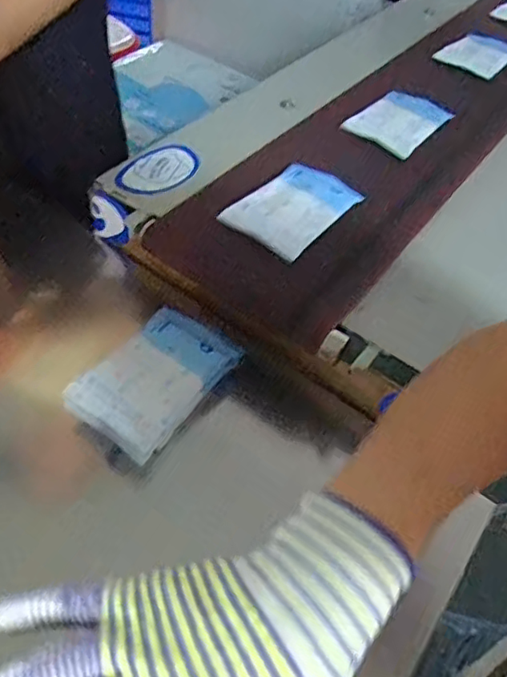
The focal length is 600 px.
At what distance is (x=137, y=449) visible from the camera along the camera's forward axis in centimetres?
48.2

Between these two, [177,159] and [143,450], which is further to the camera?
[177,159]

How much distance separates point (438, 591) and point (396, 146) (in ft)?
1.51

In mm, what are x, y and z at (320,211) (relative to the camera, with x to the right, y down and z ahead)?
(67, -126, 594)

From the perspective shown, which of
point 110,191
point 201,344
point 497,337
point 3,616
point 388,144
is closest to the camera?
point 3,616

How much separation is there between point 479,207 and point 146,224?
1.28 m

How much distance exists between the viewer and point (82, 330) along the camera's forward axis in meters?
0.98

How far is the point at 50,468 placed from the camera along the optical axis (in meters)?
1.10

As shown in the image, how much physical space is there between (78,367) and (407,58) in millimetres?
750

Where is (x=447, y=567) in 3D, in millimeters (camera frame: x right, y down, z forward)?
(151, 178, 492)

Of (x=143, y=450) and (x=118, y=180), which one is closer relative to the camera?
(x=143, y=450)

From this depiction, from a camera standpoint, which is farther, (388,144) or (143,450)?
(388,144)

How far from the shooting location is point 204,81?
45.77 inches

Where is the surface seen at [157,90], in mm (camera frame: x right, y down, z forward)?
(-189, -486, 1147)

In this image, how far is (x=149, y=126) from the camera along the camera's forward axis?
1.02 meters

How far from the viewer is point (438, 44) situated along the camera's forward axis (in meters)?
0.91

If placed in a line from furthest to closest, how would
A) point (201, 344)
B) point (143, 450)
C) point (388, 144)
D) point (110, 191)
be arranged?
point (388, 144) → point (110, 191) → point (201, 344) → point (143, 450)

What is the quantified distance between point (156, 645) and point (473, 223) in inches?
64.64

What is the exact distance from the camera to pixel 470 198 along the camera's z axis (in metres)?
1.57

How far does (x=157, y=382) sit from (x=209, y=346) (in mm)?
61

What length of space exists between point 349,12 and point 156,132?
710 mm

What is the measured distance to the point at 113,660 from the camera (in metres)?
0.24

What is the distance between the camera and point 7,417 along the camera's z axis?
1055 millimetres
